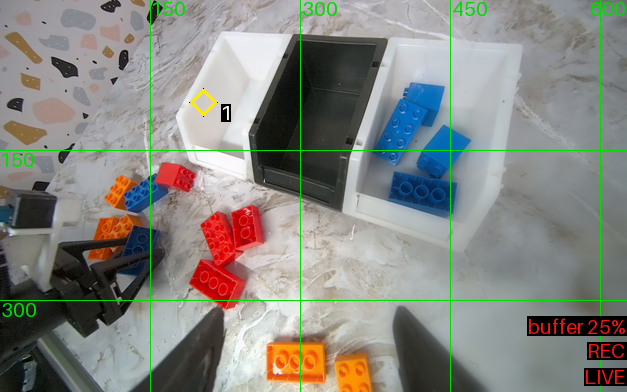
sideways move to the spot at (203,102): 147 millimetres left.
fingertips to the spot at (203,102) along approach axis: 278 millimetres.
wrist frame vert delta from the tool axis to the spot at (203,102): 56 millimetres up.
